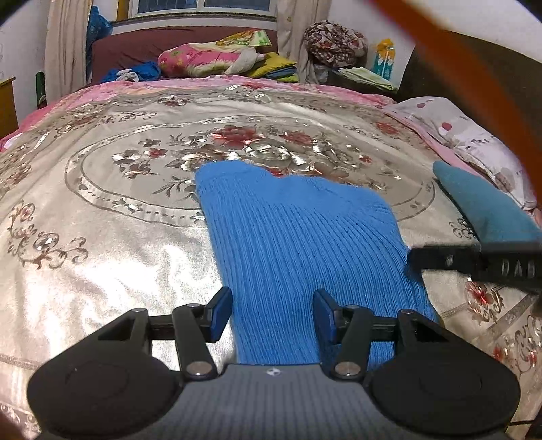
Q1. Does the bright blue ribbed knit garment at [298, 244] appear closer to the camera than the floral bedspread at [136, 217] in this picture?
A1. Yes.

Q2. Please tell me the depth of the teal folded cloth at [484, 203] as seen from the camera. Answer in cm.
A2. 31.8 cm.

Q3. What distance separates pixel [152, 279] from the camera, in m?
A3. 0.199 m.

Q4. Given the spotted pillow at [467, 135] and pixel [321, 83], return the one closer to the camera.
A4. The spotted pillow at [467, 135].

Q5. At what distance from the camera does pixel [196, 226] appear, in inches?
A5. 10.0 in.

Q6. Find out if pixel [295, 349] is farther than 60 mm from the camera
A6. Yes.

